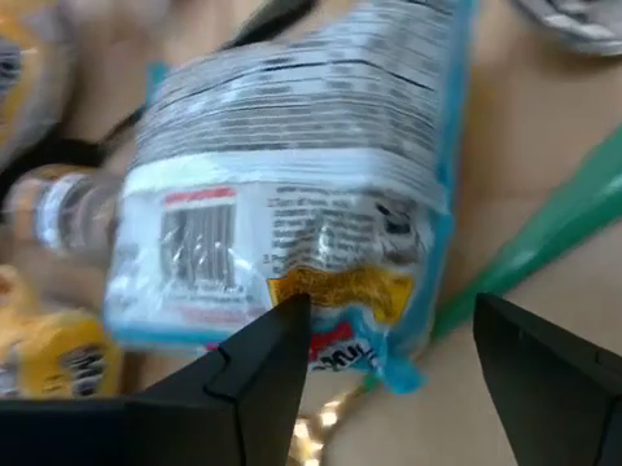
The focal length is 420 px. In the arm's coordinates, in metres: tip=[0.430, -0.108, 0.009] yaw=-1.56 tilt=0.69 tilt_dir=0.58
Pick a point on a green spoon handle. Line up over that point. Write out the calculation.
Green spoon handle: pixel (573, 209)
Going straight down, the gripper lands at: (394, 310)
Offset right in the image ≈ 0.045 m
Offset up in the image ≈ 0.029 m
Image right, in the arm's axes = (cos(yaw), sin(yaw)) = (cos(-1.56), sin(-1.56)) = (0.011, -1.000)
Image up, in the arm's axes = (-sin(yaw), cos(yaw)) = (1.000, 0.011)
Move = offset right · image right + offset up · image up = 0.045 · (0.011, -1.000) + 0.029 · (1.000, 0.011) = (0.029, -0.045) m
New position = tip + move = (0.430, -0.108) + (0.029, -0.045) = (0.459, -0.153) m
Length of the move = √(0.029² + (-0.045)²) = 0.054 m
Lined up before the move (within 0.02 m)? 0.054 ≥ 0.02, so no
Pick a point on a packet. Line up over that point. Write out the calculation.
Packet: pixel (289, 209)
Going straight down, the gripper lands at: (394, 310)
Offset right in the image ≈ -0.016 m
Offset up in the image ≈ 0.022 m
Image right, in the arm's axes = (cos(yaw), sin(yaw)) = (cos(-1.56), sin(-1.56)) = (0.011, -1.000)
Image up, in the arm's axes = (-sin(yaw), cos(yaw)) = (1.000, 0.011)
Move = offset right · image right + offset up · image up = -0.016 · (0.011, -1.000) + 0.022 · (1.000, 0.011) = (0.022, 0.016) m
New position = tip + move = (0.430, -0.108) + (0.022, 0.016) = (0.452, -0.092) m
Length of the move = √(0.022² + 0.016²) = 0.027 m
Lined up before the move (within 0.02 m)? 0.027 ≥ 0.02, so no
